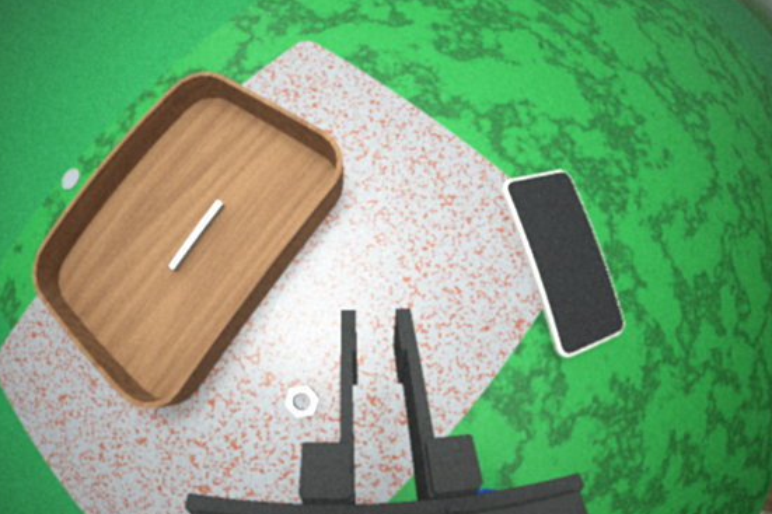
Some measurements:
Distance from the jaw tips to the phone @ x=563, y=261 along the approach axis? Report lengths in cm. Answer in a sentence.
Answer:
The remaining forward travel before the fingers are even with the phone @ x=563, y=261 is 9.3 centimeters.
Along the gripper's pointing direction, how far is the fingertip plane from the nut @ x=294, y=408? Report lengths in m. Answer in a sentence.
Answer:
The approach-axis offset between the TCP and the nut @ x=294, y=408 is 0.018 meters.
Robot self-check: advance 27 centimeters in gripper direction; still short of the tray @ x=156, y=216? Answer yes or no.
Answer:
No.
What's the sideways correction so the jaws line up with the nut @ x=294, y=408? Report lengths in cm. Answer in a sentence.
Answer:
Seen from the wrist camera, the nut @ x=294, y=408 is offset from the fingertips by 4.7 centimeters left.
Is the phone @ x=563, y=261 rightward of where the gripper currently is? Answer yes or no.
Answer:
Yes.
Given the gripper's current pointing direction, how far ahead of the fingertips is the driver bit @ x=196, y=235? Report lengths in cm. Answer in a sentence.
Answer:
To be level with the driver bit @ x=196, y=235, the gripper must still advance 10.6 centimeters.
